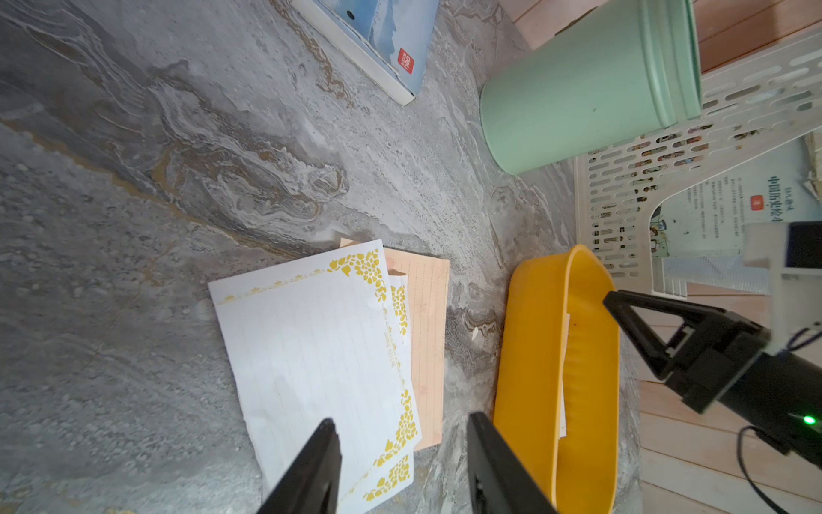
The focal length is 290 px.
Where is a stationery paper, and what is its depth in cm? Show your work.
Position in the image: (426, 270)
Edges: (416, 254), (442, 418)
Size in the image = sqrt((442 - 416)^2 + (418 - 254)^2) = 166 px
Real size: about 12.4 cm
Depth = focal length * real size / size in the image = 290 * 12.4 / 166 = 21.7 cm
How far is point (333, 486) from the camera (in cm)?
8.3
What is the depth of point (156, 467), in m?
0.12
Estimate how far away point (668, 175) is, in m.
0.37
